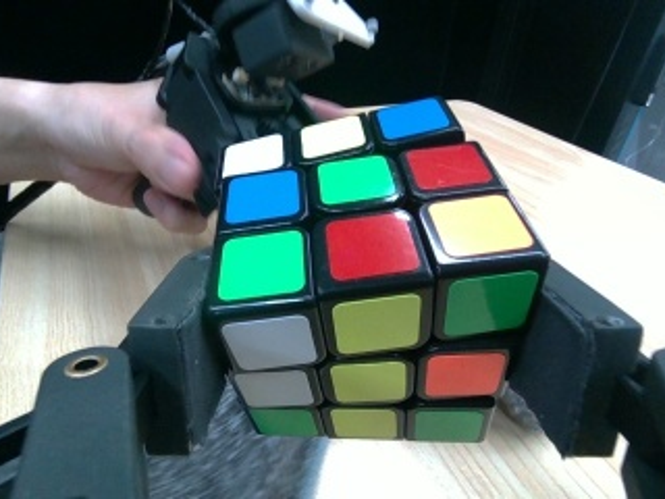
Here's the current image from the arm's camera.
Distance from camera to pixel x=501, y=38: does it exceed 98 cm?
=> yes
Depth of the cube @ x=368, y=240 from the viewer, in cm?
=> approx. 7.9 cm
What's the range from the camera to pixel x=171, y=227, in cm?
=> approx. 26.3 cm
